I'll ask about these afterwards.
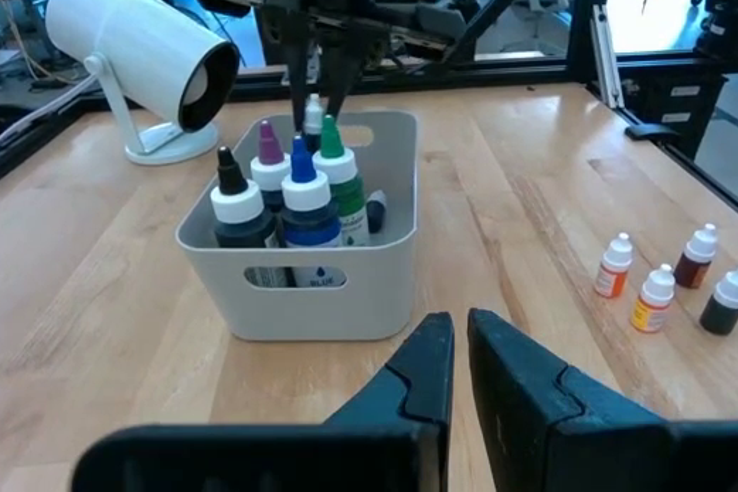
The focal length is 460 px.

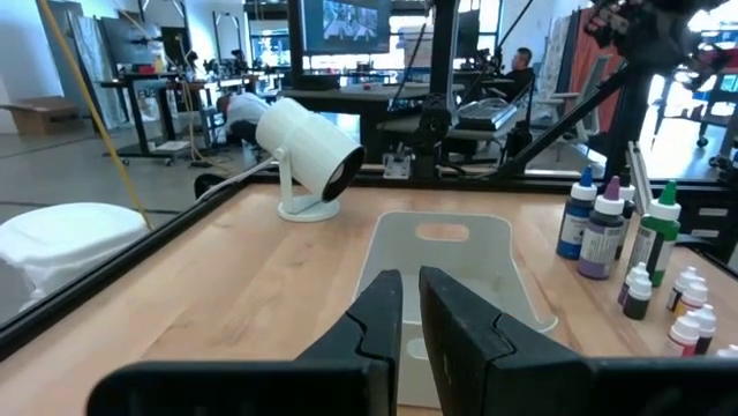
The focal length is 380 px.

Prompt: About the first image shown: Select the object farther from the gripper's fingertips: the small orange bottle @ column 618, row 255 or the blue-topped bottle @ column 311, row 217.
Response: the small orange bottle

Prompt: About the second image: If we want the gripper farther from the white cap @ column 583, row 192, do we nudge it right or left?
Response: left

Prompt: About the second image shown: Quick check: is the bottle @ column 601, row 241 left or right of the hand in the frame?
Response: right

